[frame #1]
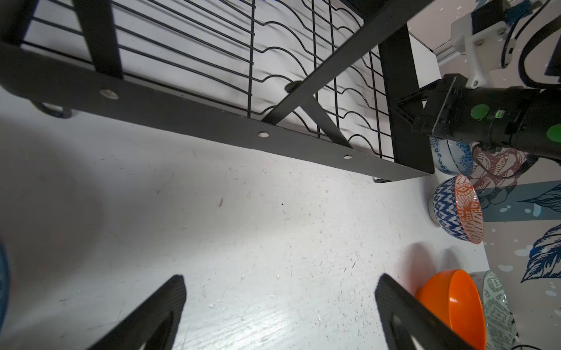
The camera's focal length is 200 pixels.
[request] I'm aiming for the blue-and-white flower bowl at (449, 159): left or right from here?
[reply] Right
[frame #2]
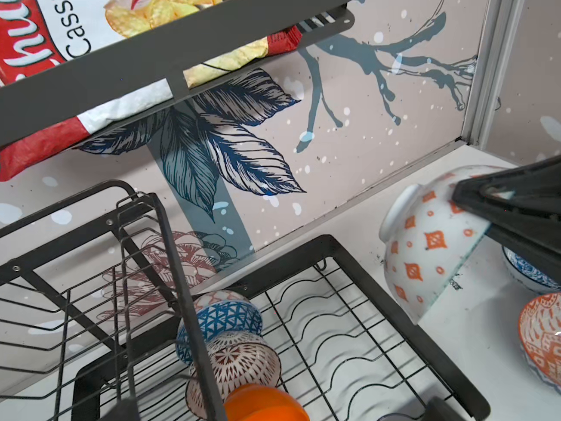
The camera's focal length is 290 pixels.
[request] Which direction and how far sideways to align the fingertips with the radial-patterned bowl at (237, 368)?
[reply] 4.2 centimeters to the left
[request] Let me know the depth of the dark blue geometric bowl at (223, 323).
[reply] 35.7 centimeters
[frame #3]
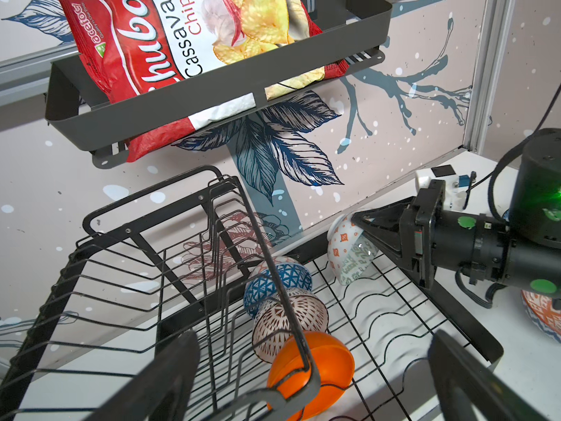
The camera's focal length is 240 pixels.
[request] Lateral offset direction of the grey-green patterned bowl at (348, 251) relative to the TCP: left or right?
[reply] Right
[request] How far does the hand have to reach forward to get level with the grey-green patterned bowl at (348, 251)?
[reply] 18.3 centimeters
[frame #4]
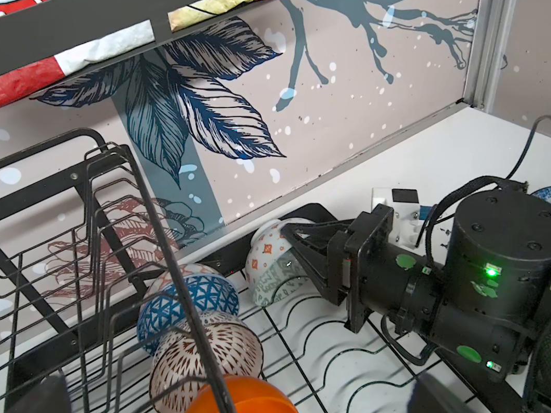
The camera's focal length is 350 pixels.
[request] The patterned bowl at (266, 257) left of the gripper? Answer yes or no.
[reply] No
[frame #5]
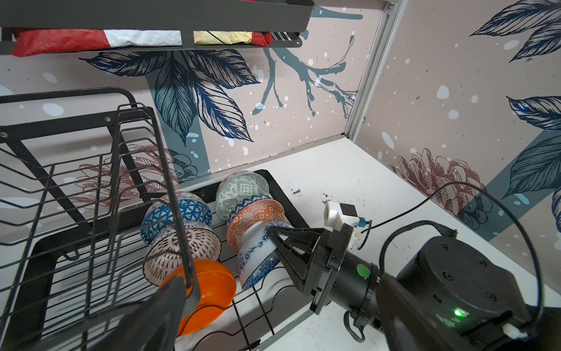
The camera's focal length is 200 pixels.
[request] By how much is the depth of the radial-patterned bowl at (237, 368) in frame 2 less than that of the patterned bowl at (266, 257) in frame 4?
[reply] 10.2 centimeters
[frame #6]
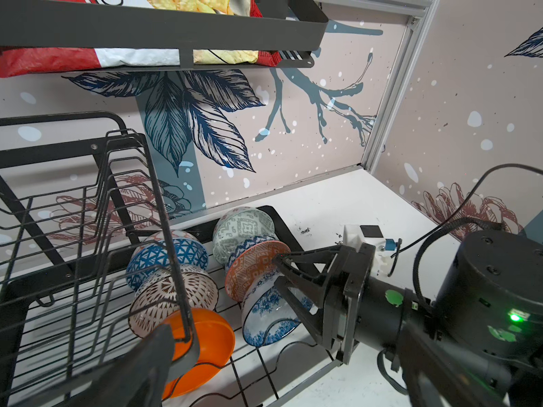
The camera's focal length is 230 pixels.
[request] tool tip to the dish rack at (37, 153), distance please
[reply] 32.5 centimeters
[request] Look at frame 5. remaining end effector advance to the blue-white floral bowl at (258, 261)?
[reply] 12.4 centimeters
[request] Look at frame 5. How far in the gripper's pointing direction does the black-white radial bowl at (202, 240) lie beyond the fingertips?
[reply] 17.9 centimeters
